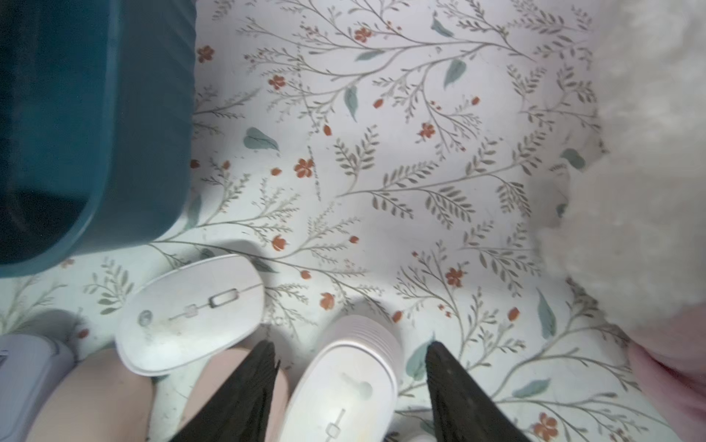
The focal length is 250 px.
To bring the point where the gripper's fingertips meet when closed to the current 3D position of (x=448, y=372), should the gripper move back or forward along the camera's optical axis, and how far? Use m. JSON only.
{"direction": "back", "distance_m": 0.018}

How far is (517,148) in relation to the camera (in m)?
0.207

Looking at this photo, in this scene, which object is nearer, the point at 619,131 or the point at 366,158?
the point at 619,131

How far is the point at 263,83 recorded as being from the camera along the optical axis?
222 mm

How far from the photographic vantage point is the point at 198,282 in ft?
0.537

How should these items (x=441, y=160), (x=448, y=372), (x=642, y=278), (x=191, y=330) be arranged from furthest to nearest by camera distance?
1. (x=441, y=160)
2. (x=191, y=330)
3. (x=642, y=278)
4. (x=448, y=372)

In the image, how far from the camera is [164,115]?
13.6 centimetres

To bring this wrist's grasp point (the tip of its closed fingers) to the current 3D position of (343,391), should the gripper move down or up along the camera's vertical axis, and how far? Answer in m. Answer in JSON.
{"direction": "down", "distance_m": 0.045}

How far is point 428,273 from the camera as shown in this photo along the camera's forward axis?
18.8 cm

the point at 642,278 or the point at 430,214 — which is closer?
the point at 642,278

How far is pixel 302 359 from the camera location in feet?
0.583

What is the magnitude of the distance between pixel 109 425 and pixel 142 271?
0.296 feet

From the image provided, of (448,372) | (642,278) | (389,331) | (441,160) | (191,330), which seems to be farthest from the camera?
(441,160)

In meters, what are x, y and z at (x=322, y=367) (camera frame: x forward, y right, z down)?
(0.149, -0.016, 0.085)

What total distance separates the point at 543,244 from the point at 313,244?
172mm

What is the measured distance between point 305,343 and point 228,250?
0.088 metres

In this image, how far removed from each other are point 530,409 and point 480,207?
5.31 inches

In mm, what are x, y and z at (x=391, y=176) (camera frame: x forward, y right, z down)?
(204, 34, -31)

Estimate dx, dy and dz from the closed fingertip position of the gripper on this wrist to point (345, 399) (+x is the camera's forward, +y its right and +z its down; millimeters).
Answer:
(50, -3, 50)

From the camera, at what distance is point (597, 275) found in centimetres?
14.1

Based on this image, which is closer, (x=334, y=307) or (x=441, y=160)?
(x=334, y=307)

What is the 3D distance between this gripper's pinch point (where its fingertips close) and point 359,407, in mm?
74

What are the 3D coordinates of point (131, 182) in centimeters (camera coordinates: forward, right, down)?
(11.5, -10.2, -1.5)

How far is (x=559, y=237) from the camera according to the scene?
0.550 feet

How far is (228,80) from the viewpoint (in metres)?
0.223

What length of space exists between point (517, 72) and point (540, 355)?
220mm

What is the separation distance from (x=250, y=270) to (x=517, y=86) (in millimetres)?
267
